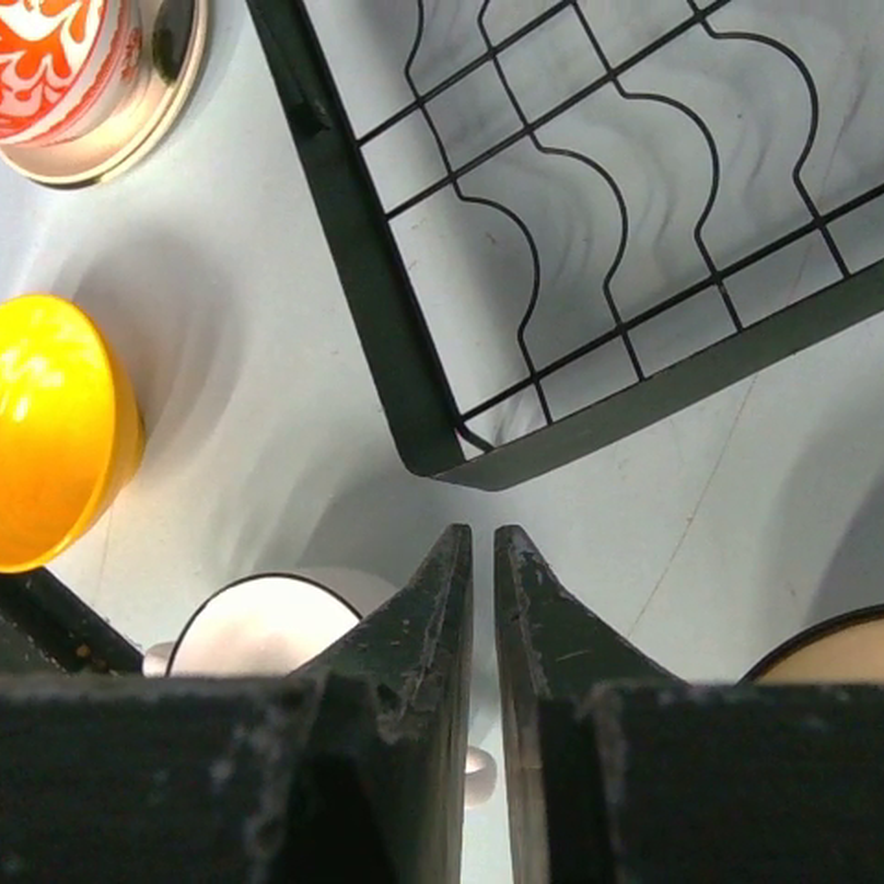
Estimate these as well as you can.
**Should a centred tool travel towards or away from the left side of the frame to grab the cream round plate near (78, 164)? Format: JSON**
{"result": "towards"}

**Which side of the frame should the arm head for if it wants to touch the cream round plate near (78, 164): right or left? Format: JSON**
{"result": "left"}

